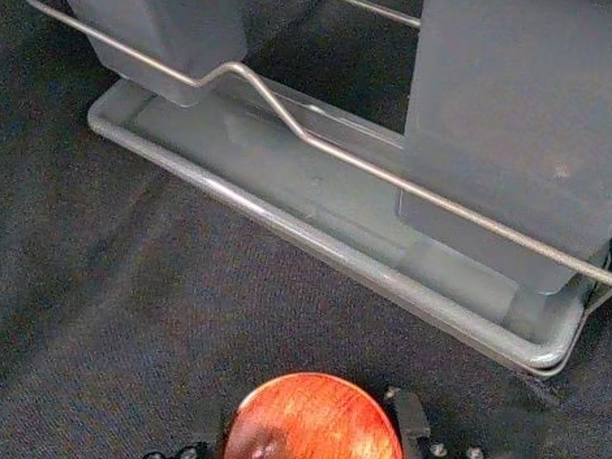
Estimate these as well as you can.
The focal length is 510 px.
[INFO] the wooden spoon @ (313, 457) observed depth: 153 mm.
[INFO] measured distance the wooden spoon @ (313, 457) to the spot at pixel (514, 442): 79 mm.
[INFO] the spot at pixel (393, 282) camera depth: 197 mm.
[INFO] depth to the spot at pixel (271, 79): 269 mm.
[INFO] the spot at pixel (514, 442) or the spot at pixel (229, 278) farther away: The spot at pixel (229, 278).
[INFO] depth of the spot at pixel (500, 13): 102 mm.
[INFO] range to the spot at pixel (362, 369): 198 mm.
